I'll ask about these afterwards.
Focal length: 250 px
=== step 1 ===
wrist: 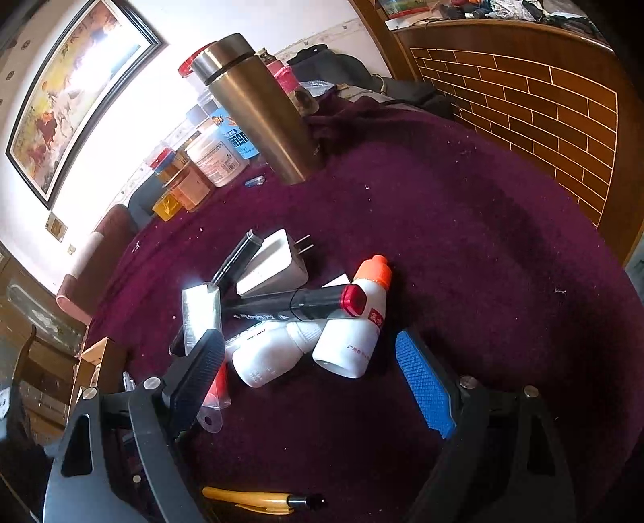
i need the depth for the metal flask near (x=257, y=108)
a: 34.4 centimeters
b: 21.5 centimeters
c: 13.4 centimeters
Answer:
b
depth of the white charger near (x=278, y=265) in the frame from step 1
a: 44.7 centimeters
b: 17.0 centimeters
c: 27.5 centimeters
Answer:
b
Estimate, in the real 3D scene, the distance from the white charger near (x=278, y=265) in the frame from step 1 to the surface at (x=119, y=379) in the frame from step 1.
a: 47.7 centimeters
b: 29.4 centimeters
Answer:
b
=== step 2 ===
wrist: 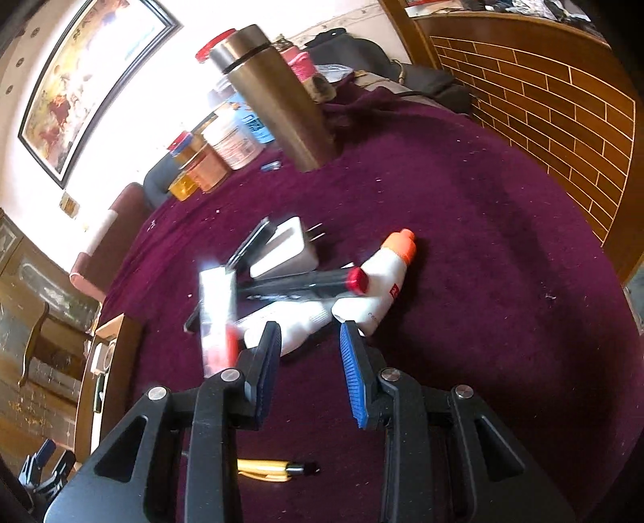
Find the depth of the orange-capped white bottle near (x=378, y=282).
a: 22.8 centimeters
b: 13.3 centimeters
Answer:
b
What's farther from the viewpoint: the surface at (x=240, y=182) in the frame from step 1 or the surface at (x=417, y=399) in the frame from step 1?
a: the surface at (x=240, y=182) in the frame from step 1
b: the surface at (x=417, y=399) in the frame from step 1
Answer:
a
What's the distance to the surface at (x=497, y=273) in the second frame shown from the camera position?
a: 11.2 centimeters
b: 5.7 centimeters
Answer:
a
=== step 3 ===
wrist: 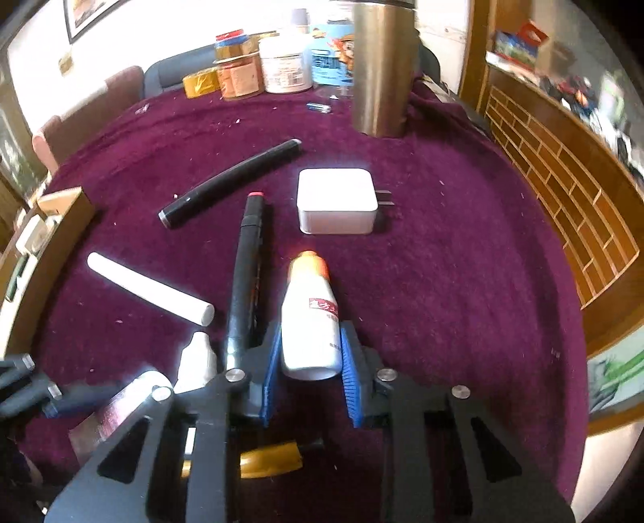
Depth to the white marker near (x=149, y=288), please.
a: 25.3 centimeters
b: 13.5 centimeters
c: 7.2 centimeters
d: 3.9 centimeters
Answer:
b
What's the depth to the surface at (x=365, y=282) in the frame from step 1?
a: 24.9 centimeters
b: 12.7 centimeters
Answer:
b
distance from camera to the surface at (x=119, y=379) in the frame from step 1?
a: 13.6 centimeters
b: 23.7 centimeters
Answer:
b
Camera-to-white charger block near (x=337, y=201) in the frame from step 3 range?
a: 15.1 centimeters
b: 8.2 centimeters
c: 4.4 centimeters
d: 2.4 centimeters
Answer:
a
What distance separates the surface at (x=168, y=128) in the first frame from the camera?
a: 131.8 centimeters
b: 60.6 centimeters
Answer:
a
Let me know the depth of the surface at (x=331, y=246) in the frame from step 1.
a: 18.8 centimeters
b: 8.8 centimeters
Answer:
a
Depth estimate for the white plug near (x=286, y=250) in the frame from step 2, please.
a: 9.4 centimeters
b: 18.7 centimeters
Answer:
b
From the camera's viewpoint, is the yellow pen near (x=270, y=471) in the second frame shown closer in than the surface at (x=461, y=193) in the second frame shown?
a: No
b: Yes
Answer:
b
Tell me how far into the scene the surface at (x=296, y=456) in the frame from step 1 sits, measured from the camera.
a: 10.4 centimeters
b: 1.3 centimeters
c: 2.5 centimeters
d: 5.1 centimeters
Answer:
a
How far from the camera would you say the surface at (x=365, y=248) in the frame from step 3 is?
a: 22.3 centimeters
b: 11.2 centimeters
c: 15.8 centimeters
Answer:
c
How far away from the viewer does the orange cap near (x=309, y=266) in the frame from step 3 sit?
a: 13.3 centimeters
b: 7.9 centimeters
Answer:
a
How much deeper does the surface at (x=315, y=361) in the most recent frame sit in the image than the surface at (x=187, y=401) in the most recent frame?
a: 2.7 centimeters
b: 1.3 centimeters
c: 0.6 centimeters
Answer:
a
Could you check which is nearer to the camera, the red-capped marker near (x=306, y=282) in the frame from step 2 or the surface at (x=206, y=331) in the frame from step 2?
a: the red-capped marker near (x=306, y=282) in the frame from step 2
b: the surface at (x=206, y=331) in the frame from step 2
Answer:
a
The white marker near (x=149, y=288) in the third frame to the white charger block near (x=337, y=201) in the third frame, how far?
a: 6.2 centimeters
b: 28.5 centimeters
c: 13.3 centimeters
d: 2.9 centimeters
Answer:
c
